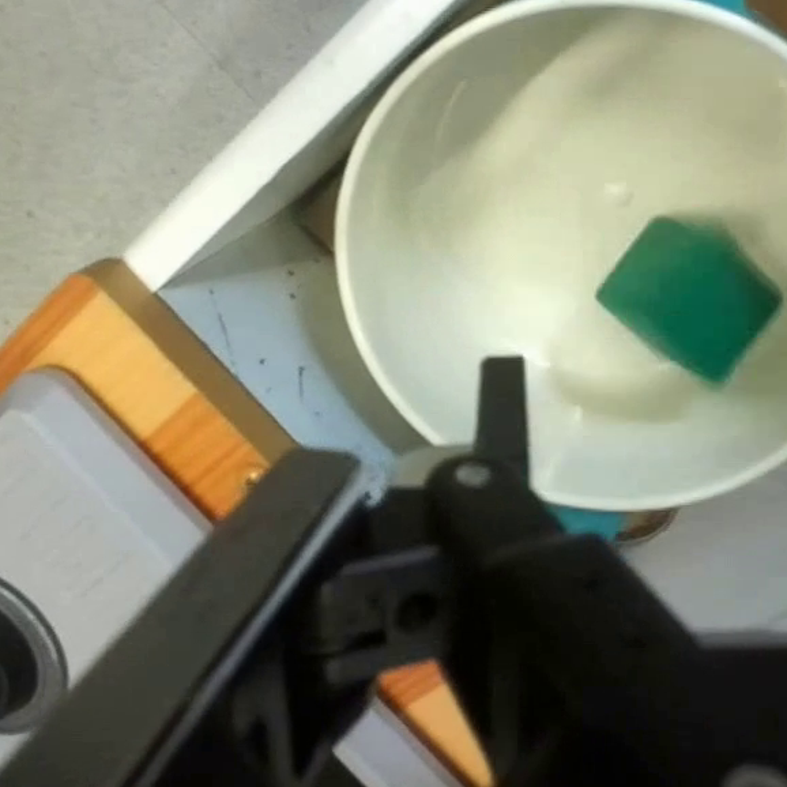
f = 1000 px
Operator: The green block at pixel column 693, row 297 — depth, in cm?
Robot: Approximately 25.8 cm.
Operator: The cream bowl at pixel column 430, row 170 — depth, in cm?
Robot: Approximately 25.9 cm.
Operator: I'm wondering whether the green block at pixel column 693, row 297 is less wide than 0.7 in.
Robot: No
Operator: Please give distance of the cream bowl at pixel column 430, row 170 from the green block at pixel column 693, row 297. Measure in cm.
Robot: Approximately 7.6 cm.
